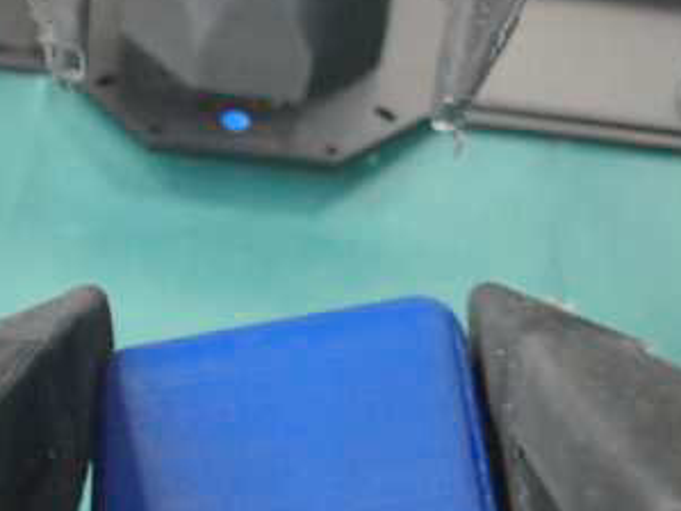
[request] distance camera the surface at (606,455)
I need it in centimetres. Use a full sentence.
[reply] From the lens, the surface at (606,455) is about 10.7 centimetres away.
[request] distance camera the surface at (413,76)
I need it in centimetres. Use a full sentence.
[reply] From the lens, the surface at (413,76) is about 66.2 centimetres away.
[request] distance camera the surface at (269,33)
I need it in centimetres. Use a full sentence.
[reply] From the lens, the surface at (269,33) is about 62.3 centimetres away.
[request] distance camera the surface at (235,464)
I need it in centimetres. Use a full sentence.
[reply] From the lens, the surface at (235,464) is about 13.9 centimetres away.
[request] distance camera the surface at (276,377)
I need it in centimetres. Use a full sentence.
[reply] From the lens, the surface at (276,377) is about 14.6 centimetres away.
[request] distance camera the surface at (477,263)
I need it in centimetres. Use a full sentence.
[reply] From the lens, the surface at (477,263) is about 62.0 centimetres away.
